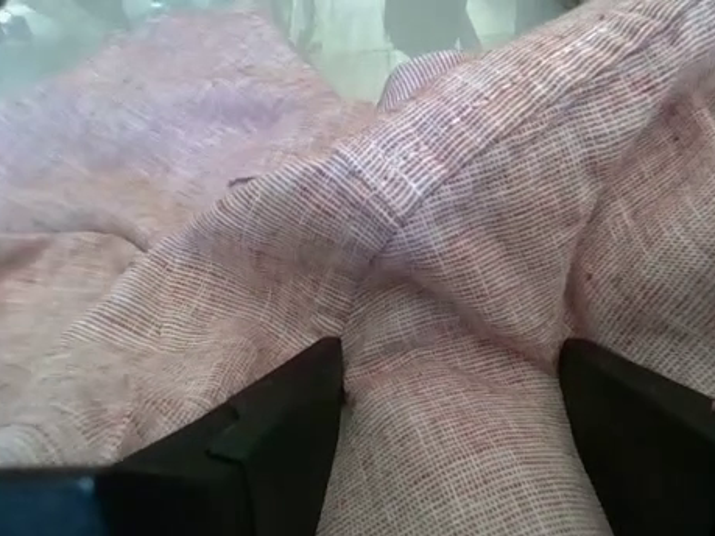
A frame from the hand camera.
Please report the left/right offset of the pink garment seen at (625, 187) from the gripper. (Unit: inches) Answer in a sentence.
The left/right gap between the gripper fingers and the pink garment seen at (625, 187) measures 1.2 inches to the right.
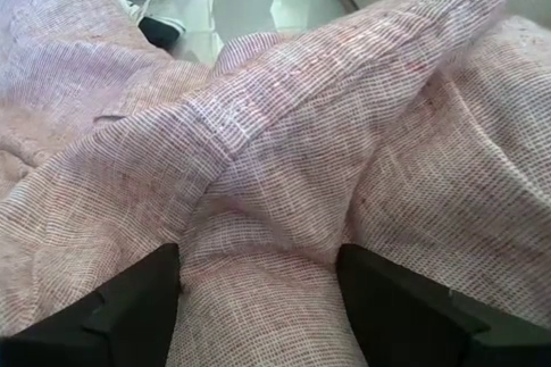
Please report the left/right offset of the pink garment seen at (383, 133) from the gripper. (Unit: inches) Answer in a sentence.
The left/right gap between the gripper fingers and the pink garment seen at (383, 133) measures 1.1 inches to the right.
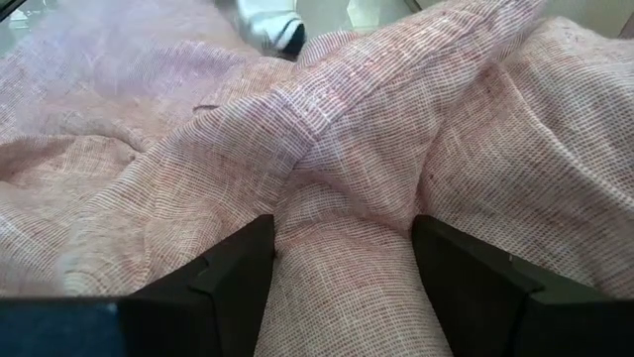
Please report the left/right offset of the pink garment seen at (450, 117) from the gripper. (Unit: inches) Answer in a sentence.
The left/right gap between the gripper fingers and the pink garment seen at (450, 117) measures 1.3 inches to the right.
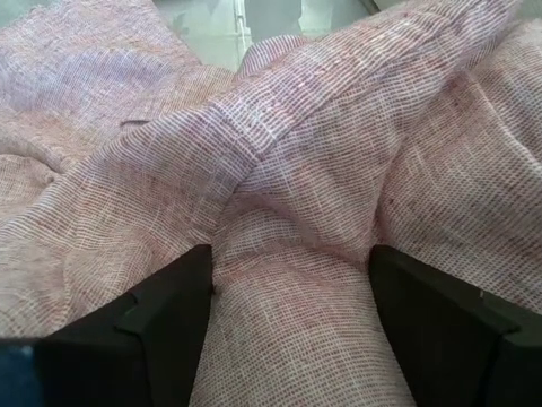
Please report the left/right offset of the pink garment seen at (414, 133) from the gripper. (Unit: inches) Answer in a sentence.
The left/right gap between the gripper fingers and the pink garment seen at (414, 133) measures 1.3 inches to the right.
